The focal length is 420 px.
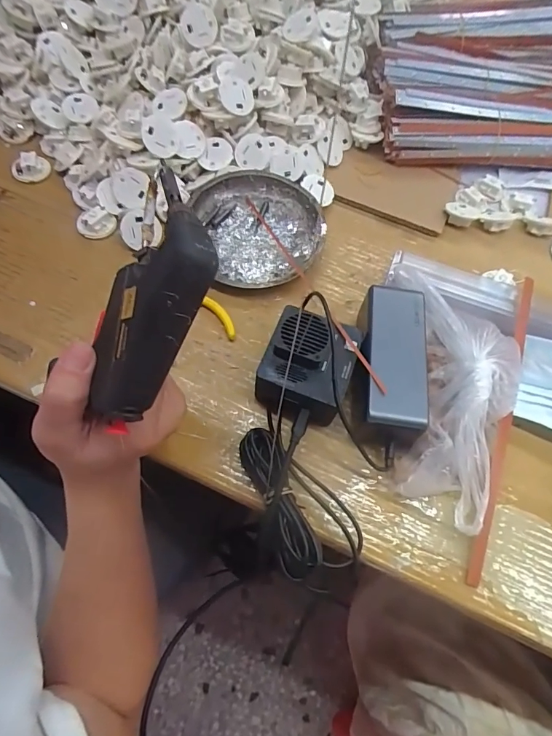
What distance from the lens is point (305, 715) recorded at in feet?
2.91

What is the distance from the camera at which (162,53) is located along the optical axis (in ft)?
1.55

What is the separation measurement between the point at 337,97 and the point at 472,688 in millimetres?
693

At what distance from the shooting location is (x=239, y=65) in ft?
1.48

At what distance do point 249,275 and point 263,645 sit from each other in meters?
0.88

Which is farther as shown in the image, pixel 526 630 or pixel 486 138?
pixel 486 138

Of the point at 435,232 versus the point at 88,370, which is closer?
the point at 88,370

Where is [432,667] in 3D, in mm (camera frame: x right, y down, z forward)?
(191, 366, 511)

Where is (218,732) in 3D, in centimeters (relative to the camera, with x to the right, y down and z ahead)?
(-11.8, 75.4, 86.5)

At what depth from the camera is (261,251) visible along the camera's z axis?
43.4cm

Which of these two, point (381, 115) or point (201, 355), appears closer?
point (201, 355)

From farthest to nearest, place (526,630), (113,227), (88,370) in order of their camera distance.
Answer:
(113,227) > (526,630) > (88,370)

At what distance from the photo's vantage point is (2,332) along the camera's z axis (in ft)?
1.23

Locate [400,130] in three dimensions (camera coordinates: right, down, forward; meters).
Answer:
(0.141, -0.269, 0.473)

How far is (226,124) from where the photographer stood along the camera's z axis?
44.7cm

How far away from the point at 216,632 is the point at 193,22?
108.9cm

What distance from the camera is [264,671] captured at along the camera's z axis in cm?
91.4

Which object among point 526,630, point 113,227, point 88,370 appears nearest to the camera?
point 88,370

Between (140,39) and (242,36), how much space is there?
0.12 metres

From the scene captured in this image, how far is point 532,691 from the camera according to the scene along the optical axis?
1.509 ft

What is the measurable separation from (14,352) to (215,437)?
195 mm

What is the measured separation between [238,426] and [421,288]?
0.653 ft

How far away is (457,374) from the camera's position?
33.0 centimetres
